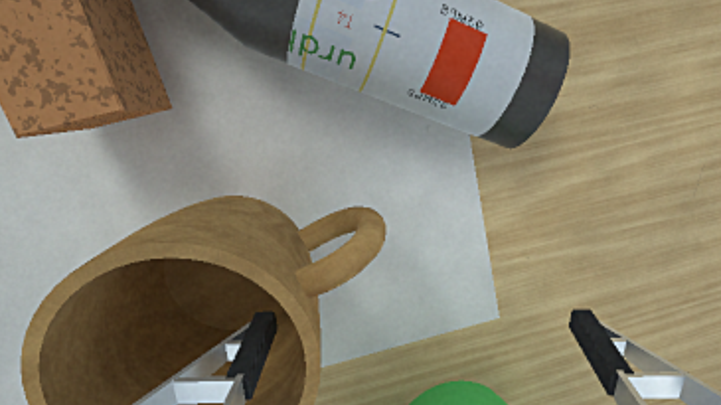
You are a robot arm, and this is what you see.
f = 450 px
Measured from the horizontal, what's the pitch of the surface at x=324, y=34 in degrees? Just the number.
31
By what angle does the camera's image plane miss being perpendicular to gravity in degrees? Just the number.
13
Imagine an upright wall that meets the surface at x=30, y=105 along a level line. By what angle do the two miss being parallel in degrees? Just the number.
90
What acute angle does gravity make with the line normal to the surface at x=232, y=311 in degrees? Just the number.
0
